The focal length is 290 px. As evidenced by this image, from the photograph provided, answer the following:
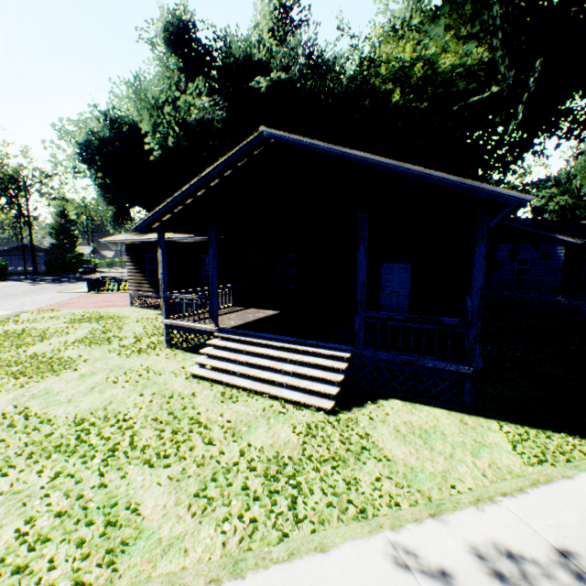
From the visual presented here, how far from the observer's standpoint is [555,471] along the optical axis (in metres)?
4.59

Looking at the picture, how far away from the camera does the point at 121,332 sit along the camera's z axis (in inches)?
526

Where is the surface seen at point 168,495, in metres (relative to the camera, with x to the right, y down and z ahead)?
(-1.79, 2.92, 4.22)

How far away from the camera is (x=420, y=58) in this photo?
1773 centimetres

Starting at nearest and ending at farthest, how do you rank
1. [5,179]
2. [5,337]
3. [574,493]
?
1. [574,493]
2. [5,337]
3. [5,179]

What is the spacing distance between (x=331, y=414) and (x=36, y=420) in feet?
20.5

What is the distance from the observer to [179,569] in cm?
321

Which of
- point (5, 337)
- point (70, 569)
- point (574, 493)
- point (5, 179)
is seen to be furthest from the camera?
point (5, 179)

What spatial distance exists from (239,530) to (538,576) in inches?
130

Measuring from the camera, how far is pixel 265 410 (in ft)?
21.6

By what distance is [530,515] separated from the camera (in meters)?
3.80

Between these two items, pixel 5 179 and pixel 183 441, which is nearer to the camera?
pixel 183 441

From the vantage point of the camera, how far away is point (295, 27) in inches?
777

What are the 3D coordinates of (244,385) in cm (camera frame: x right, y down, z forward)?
(-123, 235, 749)

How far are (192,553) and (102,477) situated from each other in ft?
7.09

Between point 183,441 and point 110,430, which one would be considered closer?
point 183,441

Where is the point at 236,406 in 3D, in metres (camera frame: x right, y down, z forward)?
(-1.29, 2.62, 6.73)

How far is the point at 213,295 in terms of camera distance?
975cm

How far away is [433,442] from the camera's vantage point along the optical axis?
545cm

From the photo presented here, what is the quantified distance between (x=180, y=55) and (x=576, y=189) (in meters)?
63.2

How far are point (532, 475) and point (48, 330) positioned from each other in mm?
17721

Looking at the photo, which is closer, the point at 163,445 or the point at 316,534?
the point at 316,534

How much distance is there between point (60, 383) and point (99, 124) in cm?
2466
